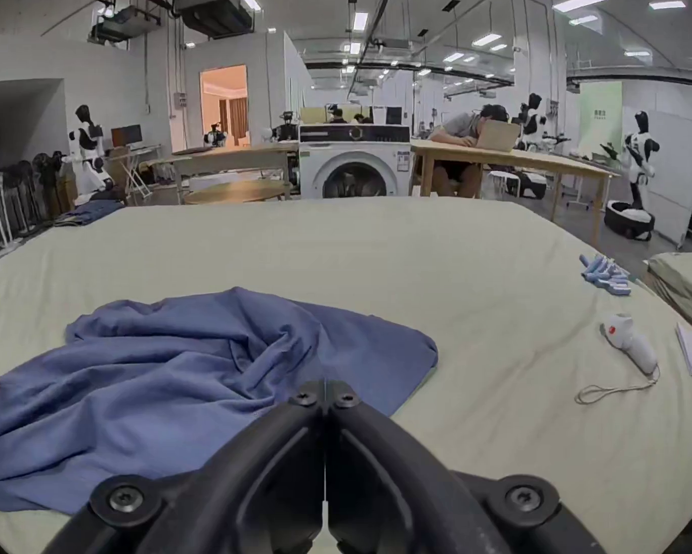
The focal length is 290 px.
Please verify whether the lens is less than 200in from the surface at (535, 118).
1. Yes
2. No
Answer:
1
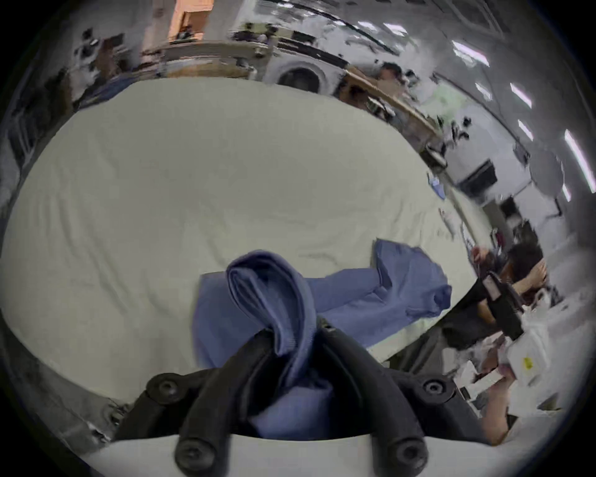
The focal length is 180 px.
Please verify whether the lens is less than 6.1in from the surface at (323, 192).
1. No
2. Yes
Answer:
1
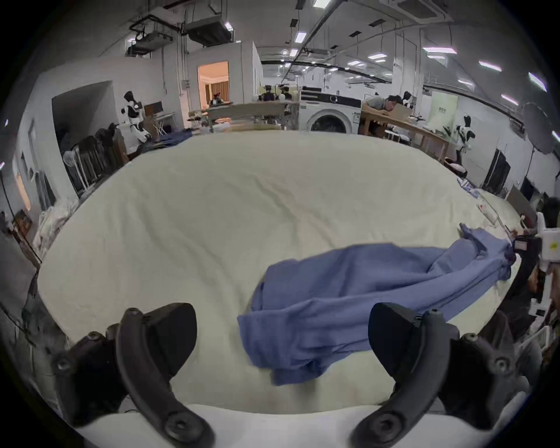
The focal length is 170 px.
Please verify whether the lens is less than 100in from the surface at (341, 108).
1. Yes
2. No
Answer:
1
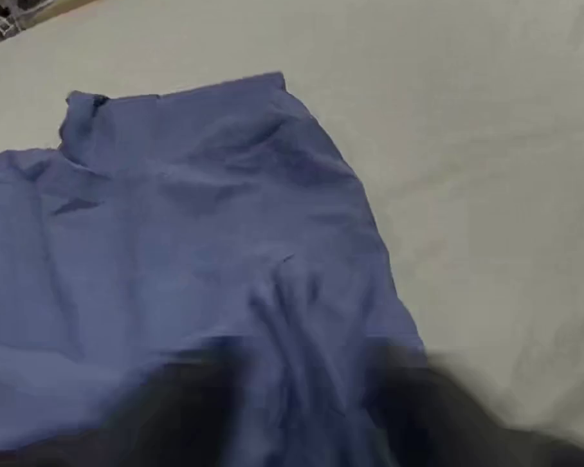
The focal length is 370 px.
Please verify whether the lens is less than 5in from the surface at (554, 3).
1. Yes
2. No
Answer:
2
